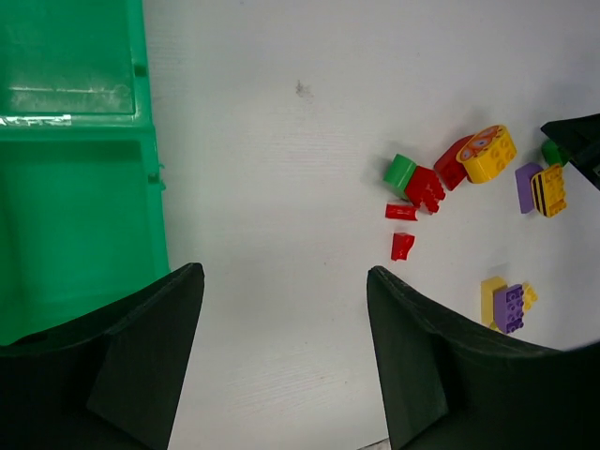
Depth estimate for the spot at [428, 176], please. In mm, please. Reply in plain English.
Roughly 366 mm.
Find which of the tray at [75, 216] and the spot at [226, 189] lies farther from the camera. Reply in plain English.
The spot at [226, 189], I'd say.
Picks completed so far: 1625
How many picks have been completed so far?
So far, 1625 picks have been completed.
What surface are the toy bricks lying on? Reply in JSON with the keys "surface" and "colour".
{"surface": "flat tabletop or board", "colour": "pale grey or white"}
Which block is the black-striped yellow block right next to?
a purple block
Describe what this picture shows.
A view from above shows colourful toy bricks scattered on a pale surface, with green bins on the left and black gripper fingers at the bottom.
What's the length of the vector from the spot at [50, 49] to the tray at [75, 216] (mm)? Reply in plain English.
Approximately 124 mm.
